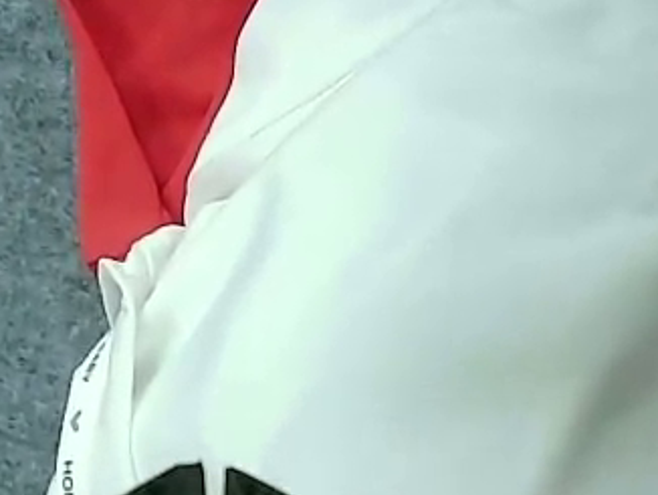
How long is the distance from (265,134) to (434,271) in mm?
70

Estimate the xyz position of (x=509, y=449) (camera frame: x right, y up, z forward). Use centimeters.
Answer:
(3.1, -3.5, 15.9)

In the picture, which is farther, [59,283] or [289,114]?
[59,283]

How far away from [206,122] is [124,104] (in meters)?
0.025

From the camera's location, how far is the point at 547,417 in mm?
159

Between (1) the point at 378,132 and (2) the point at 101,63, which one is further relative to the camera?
(2) the point at 101,63

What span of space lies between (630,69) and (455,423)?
2.97 inches

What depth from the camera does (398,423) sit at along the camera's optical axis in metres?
0.164

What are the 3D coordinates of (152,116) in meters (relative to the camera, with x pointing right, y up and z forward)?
(-0.050, 0.037, 0.258)

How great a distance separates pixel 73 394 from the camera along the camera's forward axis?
0.688 feet

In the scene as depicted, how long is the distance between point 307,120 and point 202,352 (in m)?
0.057

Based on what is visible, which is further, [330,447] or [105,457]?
[105,457]

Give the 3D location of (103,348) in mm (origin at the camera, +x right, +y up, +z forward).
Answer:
(-52, -23, 208)

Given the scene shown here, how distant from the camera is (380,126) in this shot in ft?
0.629

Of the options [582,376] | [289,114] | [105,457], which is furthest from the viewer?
[289,114]

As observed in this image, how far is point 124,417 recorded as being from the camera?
190mm

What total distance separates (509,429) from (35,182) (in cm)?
17.7

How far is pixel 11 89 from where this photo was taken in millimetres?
277

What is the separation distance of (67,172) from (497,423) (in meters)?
0.167

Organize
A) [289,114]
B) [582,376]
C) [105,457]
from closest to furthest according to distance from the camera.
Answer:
[582,376] → [105,457] → [289,114]

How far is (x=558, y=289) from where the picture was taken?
16.4 centimetres

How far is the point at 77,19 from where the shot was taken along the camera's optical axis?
10.14 inches

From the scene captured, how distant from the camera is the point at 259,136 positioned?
225mm
